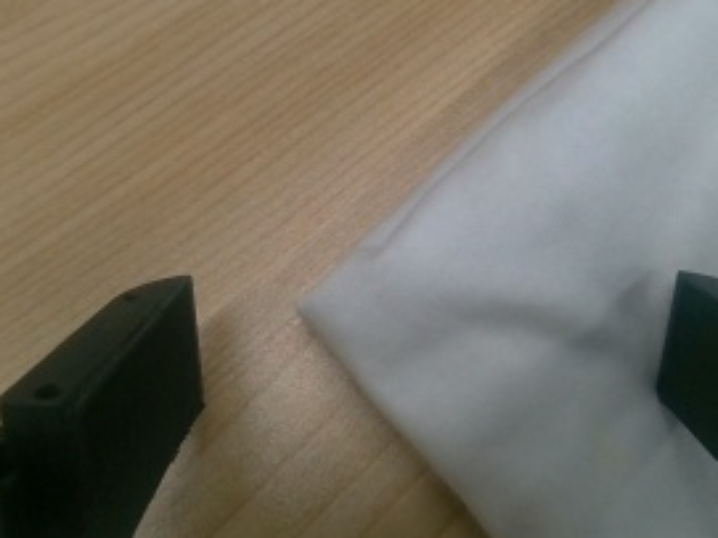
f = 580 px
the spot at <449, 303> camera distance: 11 centimeters.
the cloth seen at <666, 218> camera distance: 10 centimeters.
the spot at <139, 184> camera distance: 12 centimeters.
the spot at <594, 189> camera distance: 11 centimeters.
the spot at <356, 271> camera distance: 11 centimeters.
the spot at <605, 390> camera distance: 9 centimeters.
